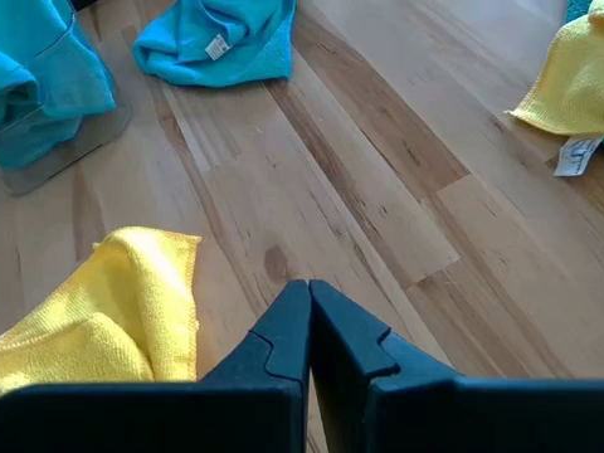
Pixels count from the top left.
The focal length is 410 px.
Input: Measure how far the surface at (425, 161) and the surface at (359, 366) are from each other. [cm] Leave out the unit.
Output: 27.0
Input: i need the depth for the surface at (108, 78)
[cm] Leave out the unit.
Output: 37.2
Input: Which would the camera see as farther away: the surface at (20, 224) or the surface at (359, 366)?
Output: surface at (20, 224)
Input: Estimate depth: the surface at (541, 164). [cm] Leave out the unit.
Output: 29.3
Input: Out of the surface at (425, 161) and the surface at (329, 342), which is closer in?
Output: surface at (329, 342)
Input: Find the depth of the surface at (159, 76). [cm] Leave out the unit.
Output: 40.2
